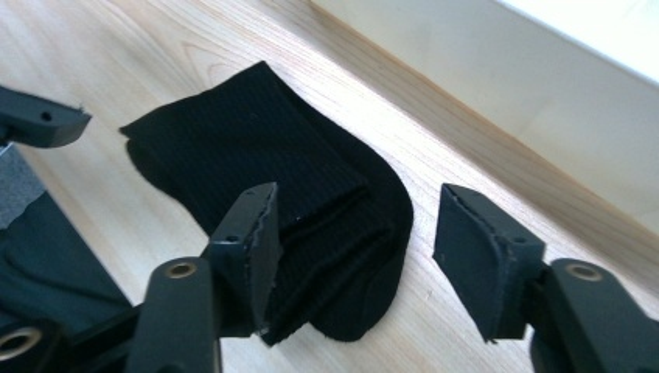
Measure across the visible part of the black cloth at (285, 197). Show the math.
Physical size ≈ 15.1 cm
Endpoints: (208, 92), (377, 321)
Apparent size = sqrt((377 - 208)^2 + (321 - 92)^2) = 285 px
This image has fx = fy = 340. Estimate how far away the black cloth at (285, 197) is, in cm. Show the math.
Distance from the camera = focal length * physical size / apparent size = 340 * 15.1 / 285 = 18.0 cm
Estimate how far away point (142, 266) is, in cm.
18.5
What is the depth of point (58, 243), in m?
0.257
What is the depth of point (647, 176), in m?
0.120
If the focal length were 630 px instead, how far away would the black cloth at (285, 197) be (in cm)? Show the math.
Distance from the camera = focal length * physical size / apparent size = 630 * 15.1 / 285 = 33.4 cm
